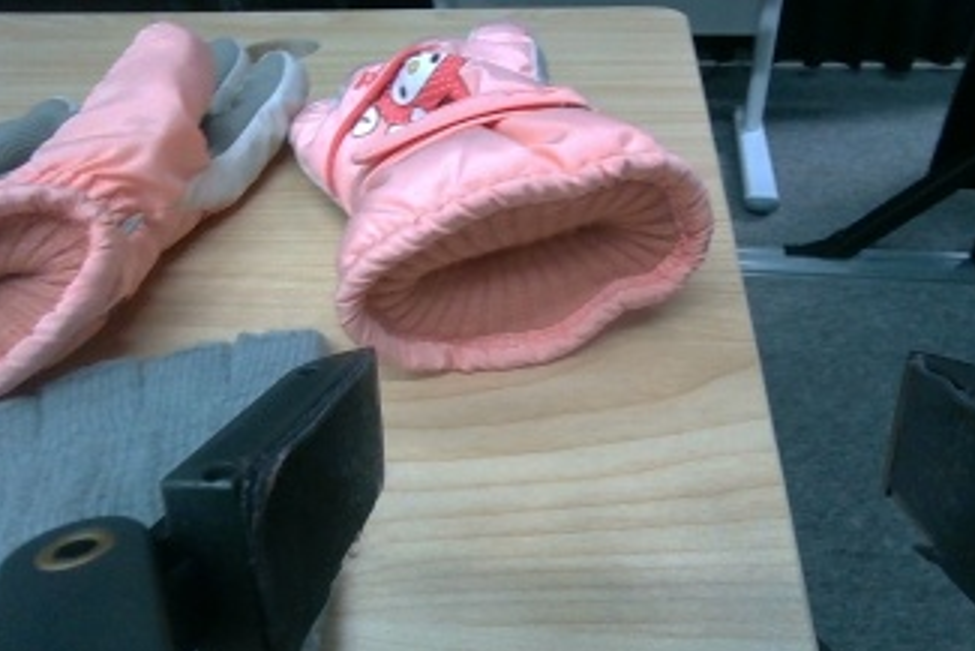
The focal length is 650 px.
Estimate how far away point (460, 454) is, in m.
0.158
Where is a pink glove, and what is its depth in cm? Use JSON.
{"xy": [529, 229], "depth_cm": 15.8}
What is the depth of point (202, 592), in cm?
6.3
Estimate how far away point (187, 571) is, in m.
0.061
